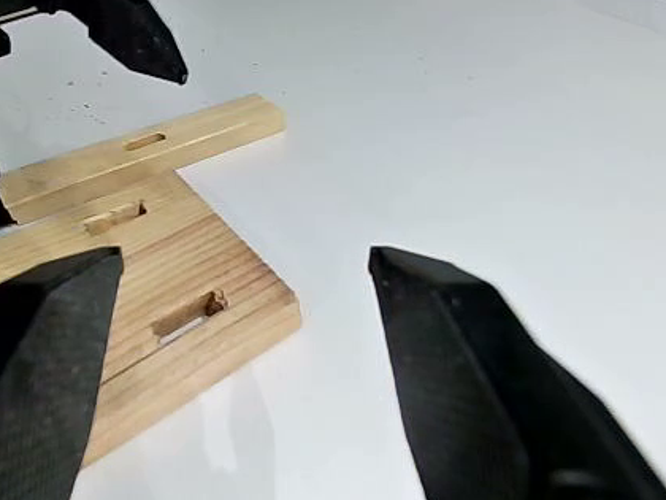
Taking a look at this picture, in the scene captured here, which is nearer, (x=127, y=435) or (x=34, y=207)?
(x=127, y=435)

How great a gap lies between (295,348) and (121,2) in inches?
6.49

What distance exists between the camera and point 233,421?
8.02 inches

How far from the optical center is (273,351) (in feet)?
0.747

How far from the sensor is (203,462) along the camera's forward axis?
192 millimetres

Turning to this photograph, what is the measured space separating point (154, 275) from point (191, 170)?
4.63 inches

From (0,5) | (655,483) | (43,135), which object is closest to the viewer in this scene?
(655,483)

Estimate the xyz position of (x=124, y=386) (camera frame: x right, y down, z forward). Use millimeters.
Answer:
(-83, 54, 184)

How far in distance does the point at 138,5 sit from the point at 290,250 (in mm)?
150

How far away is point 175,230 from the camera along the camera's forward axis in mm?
251

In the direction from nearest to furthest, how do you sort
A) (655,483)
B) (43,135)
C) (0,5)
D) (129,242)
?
(655,483), (0,5), (129,242), (43,135)

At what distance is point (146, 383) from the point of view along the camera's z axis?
0.610ft

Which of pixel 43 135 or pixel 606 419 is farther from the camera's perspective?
pixel 43 135

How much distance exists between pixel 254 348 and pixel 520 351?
168 millimetres

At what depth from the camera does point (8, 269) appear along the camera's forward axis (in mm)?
229

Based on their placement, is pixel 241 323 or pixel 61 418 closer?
pixel 61 418

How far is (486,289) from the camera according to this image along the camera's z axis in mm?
76

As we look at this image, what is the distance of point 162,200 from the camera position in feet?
0.889

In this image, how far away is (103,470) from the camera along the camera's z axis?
187 millimetres

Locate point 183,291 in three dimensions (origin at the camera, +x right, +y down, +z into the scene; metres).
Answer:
(-0.070, 0.019, 0.219)

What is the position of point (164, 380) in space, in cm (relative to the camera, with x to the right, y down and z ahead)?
(-6.8, 5.3, 18.9)

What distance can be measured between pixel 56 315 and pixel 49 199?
24.1 cm

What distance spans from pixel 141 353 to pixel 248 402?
0.167 feet
